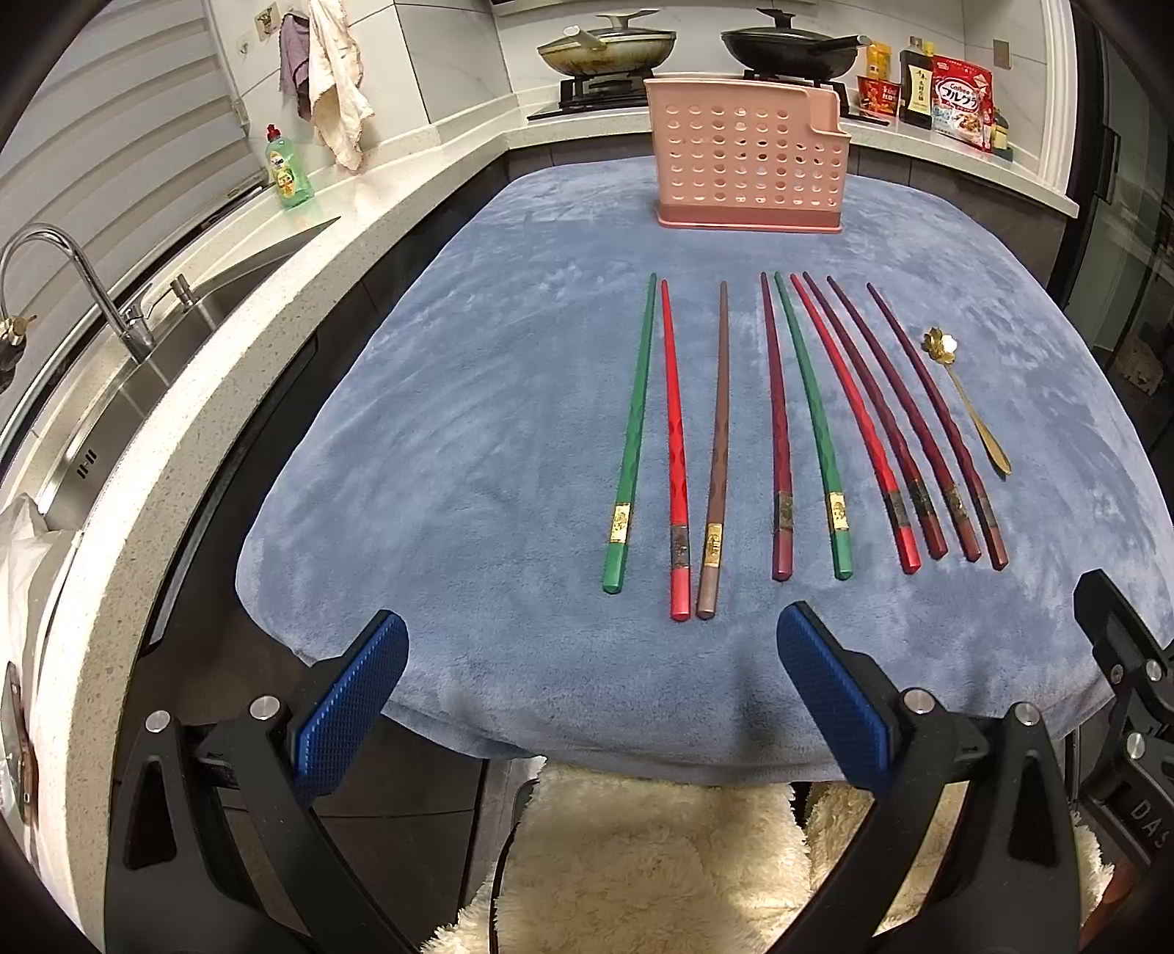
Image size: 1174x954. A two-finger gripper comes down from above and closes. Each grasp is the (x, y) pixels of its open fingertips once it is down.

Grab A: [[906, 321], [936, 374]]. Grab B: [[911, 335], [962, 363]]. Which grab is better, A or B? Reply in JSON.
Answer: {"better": "B", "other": "slips"}

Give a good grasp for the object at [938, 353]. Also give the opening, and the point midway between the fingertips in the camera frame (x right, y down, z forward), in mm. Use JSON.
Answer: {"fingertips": [[906, 329], [969, 371]], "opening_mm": 54, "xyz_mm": [237, -87, 230]}

